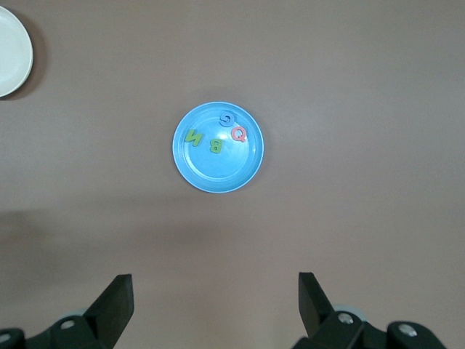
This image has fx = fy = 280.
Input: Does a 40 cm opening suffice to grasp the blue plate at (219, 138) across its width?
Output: Yes.
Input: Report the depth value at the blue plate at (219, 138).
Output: 63.1 cm.
